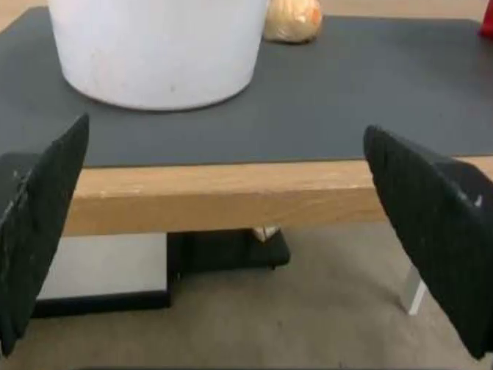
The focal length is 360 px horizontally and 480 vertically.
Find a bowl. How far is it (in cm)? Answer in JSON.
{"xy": [157, 16], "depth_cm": 25.7}
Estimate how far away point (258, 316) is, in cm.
113.3
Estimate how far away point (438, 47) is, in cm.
51.6
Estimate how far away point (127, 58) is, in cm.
27.3
